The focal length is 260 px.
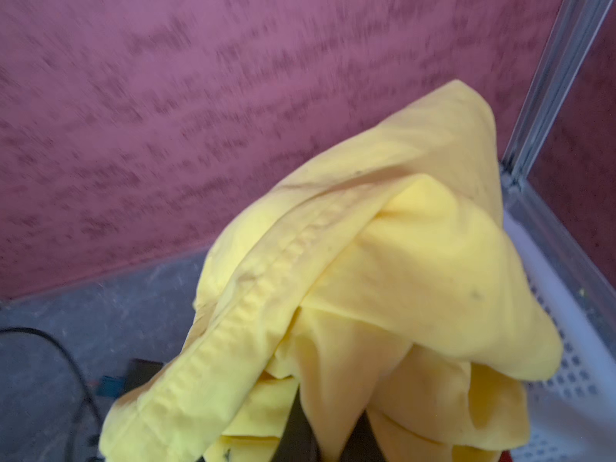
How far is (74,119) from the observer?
1.102ft

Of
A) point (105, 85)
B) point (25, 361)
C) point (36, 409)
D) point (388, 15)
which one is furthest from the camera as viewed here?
point (25, 361)

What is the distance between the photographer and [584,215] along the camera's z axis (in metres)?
0.355

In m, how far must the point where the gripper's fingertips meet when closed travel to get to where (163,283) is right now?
0.526

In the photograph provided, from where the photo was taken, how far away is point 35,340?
22.05 inches

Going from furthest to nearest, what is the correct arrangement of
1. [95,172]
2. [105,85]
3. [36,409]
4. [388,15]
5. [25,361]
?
1. [25,361]
2. [36,409]
3. [95,172]
4. [105,85]
5. [388,15]

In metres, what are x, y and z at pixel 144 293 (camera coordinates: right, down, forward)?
(-0.321, 0.114, 0.534)

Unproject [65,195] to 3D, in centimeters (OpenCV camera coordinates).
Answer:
(-38.6, -5.5, 43.4)

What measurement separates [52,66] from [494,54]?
522 millimetres

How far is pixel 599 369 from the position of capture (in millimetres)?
192

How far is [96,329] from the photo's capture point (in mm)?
524

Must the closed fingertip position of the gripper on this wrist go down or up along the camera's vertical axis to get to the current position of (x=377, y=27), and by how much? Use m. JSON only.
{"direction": "up", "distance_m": 0.266}

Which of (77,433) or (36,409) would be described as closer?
(77,433)

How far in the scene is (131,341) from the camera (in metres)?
0.484

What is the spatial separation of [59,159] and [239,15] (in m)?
0.322

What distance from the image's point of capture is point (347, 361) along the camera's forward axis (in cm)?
7.9

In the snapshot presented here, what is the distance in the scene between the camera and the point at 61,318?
0.569m

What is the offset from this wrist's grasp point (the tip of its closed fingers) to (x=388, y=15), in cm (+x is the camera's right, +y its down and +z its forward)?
(8.6, -27.3, 18.3)

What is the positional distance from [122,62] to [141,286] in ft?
1.309

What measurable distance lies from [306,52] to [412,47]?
13.2cm

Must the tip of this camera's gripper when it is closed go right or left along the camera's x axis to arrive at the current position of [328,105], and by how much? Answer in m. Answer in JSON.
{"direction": "right", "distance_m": 0.026}

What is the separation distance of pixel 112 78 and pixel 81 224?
30.7 centimetres

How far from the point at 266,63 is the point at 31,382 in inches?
26.29

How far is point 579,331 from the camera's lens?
0.675 feet

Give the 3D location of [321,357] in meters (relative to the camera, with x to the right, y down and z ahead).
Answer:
(0.005, 0.037, 0.081)

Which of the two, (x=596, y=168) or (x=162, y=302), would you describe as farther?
(x=162, y=302)

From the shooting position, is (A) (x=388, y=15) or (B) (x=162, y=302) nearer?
(A) (x=388, y=15)
